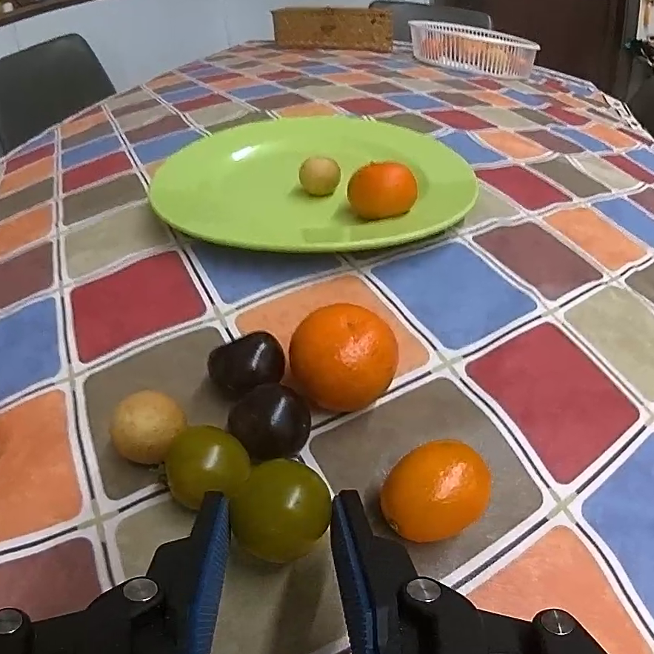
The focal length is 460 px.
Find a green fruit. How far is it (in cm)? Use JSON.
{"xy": [280, 510], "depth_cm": 12.1}
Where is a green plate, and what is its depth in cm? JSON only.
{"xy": [244, 195], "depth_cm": 28.9}
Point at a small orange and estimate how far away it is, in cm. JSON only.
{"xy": [437, 490], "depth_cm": 12.4}
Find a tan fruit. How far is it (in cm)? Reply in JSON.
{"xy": [319, 173], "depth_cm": 26.6}
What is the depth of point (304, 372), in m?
0.160
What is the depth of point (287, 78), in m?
0.566
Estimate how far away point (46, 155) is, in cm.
43.8
